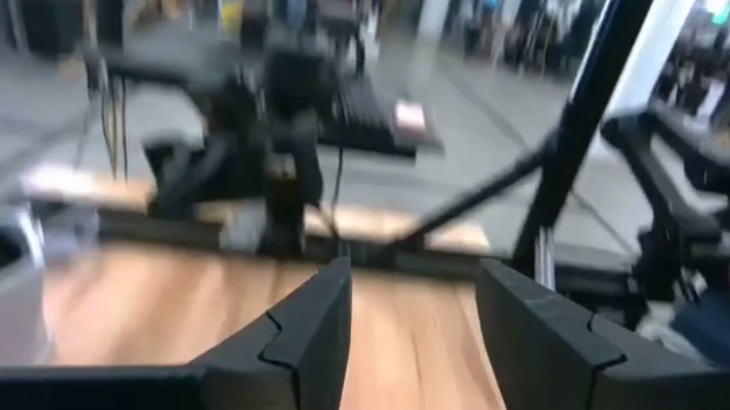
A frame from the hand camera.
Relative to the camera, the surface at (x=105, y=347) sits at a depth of 44.4 cm.
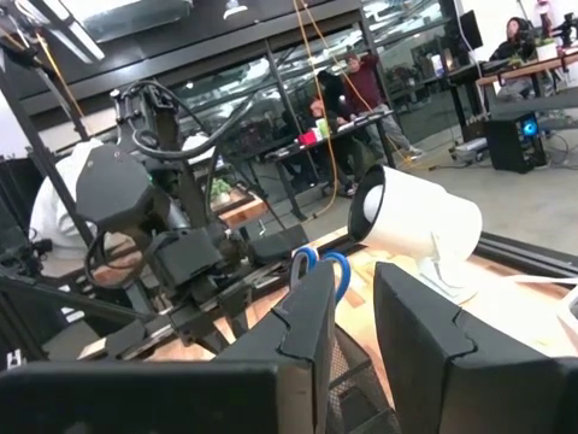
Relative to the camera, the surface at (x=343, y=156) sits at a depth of 430.0 cm.
